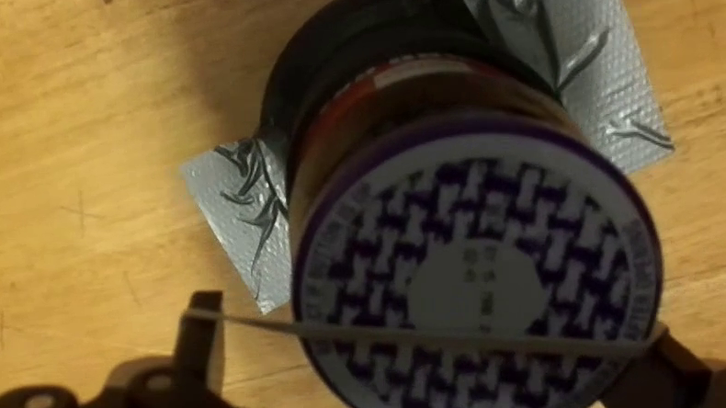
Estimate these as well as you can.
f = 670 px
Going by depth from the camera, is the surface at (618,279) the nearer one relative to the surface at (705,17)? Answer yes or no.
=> Yes.
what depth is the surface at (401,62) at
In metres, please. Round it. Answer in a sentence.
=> The image puts the surface at (401,62) at a depth of 0.17 m.
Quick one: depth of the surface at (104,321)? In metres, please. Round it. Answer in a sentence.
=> Seen from the camera, the surface at (104,321) lies at a depth of 0.28 m.
